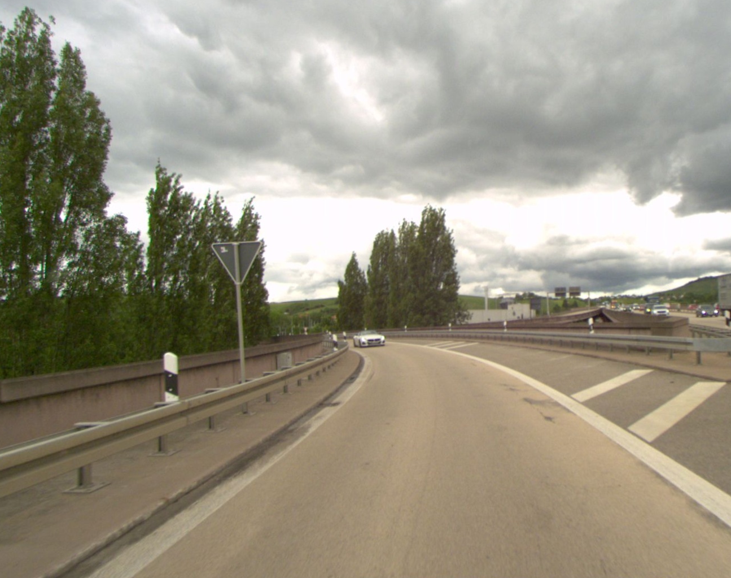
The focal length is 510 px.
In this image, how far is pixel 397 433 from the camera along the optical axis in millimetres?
7803

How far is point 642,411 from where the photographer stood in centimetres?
807

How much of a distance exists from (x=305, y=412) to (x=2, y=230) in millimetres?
18524

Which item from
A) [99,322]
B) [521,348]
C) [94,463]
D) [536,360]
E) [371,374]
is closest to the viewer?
[94,463]

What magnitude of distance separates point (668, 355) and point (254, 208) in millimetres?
52543

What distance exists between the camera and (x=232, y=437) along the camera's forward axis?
8.22 metres

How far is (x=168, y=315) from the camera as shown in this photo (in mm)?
35976

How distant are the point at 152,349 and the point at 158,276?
4574 mm

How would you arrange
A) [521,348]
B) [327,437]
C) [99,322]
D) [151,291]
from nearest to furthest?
[327,437], [99,322], [521,348], [151,291]

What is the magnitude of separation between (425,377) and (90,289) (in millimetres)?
17775

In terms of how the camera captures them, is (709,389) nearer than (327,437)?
No

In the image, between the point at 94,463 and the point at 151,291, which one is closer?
the point at 94,463

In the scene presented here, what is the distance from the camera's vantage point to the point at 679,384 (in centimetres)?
1039

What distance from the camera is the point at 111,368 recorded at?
25.2 m

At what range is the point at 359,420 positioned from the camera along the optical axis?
30.3ft

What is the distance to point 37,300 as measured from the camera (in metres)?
23.7

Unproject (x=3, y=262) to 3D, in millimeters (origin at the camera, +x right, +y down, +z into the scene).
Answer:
(-13572, -896, 23420)

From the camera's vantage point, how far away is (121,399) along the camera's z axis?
7727 mm

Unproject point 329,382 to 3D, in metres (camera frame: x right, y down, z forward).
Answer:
(-0.84, 2.71, 15.18)

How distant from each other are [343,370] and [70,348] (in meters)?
12.6

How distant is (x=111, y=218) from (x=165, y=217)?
9.40 meters

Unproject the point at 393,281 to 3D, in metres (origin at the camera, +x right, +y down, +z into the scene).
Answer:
(4.96, -1.02, 77.02)

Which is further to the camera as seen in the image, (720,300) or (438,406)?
(720,300)
